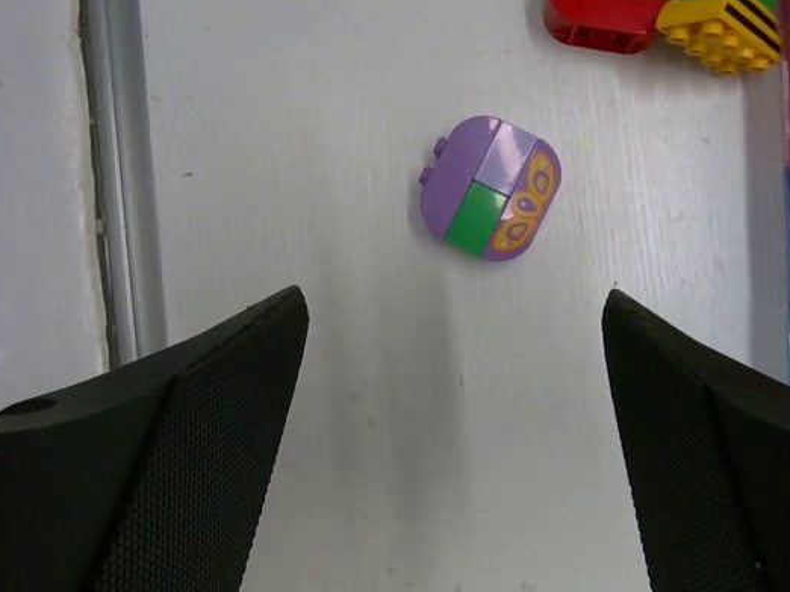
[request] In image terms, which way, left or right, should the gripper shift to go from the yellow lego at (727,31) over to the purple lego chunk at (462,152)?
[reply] Left
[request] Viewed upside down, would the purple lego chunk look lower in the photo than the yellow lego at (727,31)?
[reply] No
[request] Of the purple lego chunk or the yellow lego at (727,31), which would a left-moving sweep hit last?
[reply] The purple lego chunk
